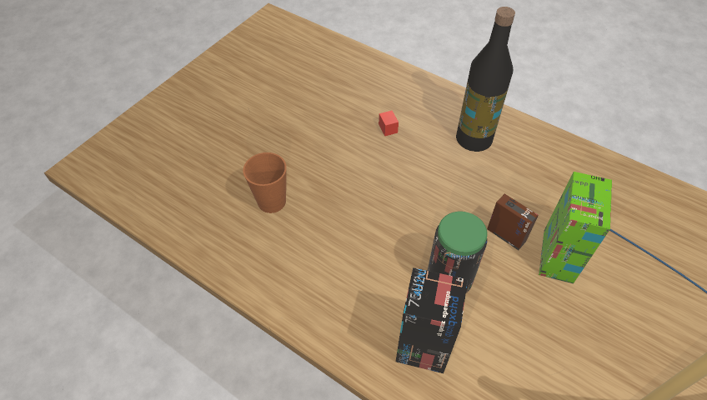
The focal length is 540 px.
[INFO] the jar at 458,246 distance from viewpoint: 80.2 cm
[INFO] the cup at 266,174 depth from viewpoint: 101.8 cm
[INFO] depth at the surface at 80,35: 235.3 cm
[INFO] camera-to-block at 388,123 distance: 111.5 cm
